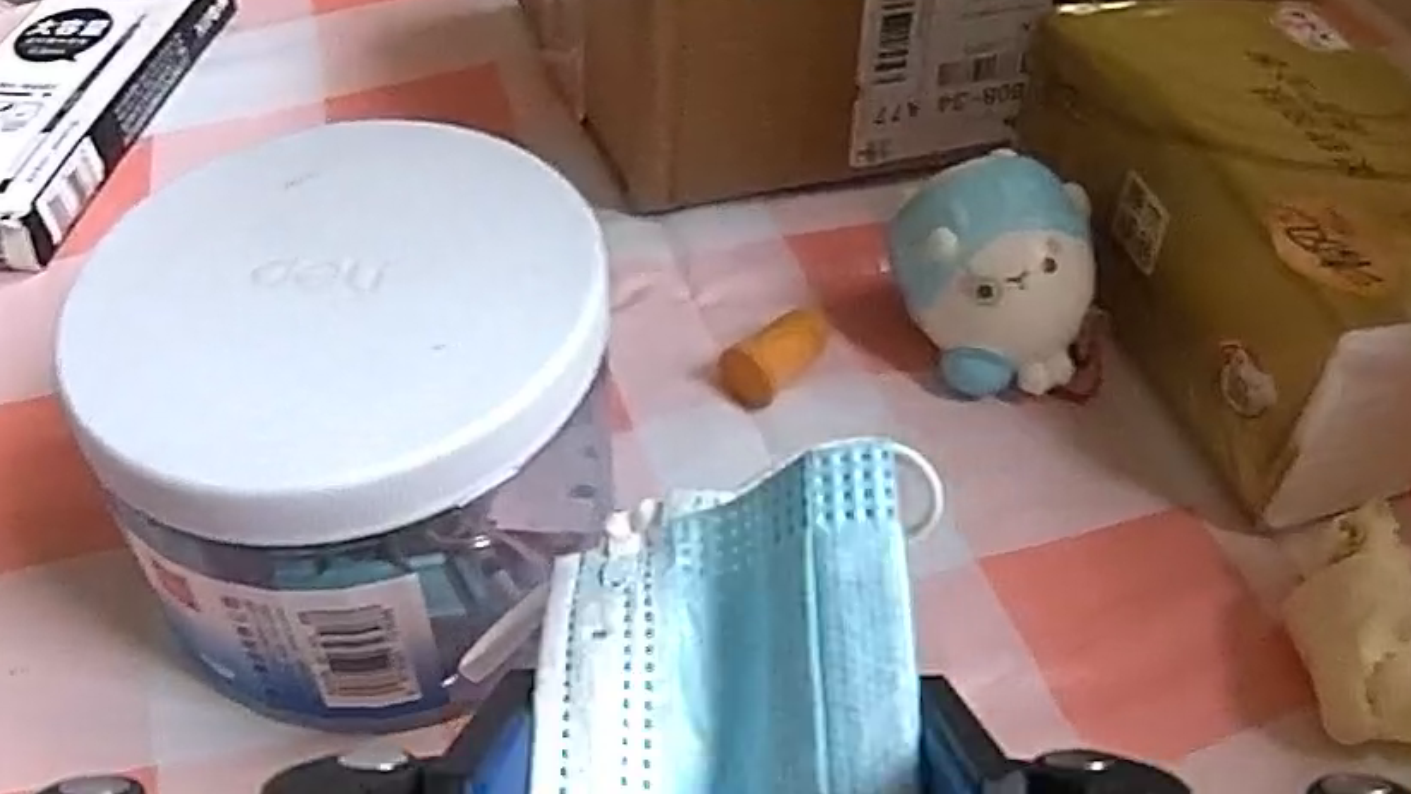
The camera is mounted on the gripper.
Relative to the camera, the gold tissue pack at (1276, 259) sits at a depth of 0.242 m.
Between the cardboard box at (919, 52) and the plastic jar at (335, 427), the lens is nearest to the plastic jar.
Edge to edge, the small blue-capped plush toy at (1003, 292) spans 0.045 m.
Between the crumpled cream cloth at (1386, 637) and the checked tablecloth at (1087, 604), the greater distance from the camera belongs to the checked tablecloth.
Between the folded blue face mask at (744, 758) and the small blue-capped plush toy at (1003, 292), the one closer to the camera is the folded blue face mask.
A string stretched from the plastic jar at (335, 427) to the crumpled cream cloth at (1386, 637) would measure 0.189 m.
